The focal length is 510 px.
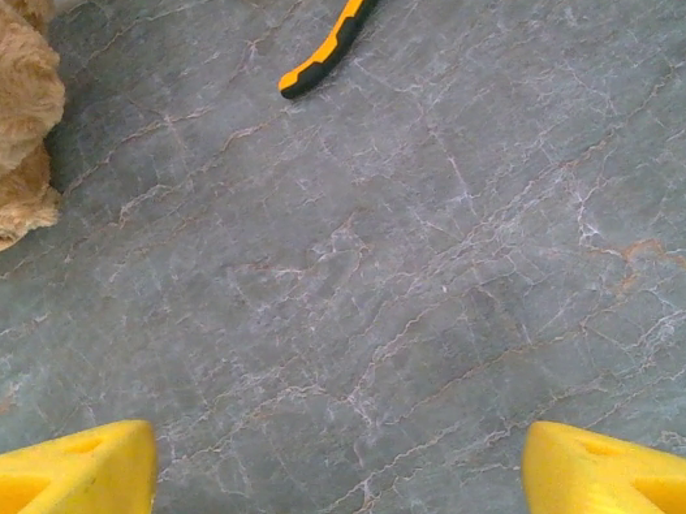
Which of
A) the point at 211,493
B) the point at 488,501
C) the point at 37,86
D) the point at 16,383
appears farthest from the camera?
the point at 16,383

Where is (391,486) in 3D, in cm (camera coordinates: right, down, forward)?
(2.4, 11.6, 25.8)

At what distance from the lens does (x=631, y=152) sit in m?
0.237

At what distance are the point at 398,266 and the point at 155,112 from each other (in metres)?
0.181

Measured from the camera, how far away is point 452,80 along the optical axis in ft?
0.864

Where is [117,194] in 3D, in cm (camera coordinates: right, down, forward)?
(-14.2, -3.9, 31.8)

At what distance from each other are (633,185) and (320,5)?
0.191 meters

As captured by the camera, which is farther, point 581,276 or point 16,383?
point 16,383

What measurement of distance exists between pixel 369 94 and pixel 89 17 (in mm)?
207

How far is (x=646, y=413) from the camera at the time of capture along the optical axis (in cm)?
22.8

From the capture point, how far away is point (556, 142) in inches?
9.72

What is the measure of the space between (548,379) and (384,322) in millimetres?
83

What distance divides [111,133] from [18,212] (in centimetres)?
7.3

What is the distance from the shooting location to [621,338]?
0.233 metres

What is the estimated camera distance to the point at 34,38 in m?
0.221

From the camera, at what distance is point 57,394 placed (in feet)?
1.052

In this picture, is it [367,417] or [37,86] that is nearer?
[37,86]

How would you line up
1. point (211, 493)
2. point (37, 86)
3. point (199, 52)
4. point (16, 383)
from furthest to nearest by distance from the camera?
point (16, 383) > point (199, 52) > point (211, 493) > point (37, 86)

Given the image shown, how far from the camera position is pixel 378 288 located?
0.875 ft

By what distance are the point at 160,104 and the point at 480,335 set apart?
23.4 cm

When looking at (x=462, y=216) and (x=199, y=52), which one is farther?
(x=199, y=52)

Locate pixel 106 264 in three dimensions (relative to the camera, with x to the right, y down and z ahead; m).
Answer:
(-0.149, 0.005, 0.317)

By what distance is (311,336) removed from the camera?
0.275 meters
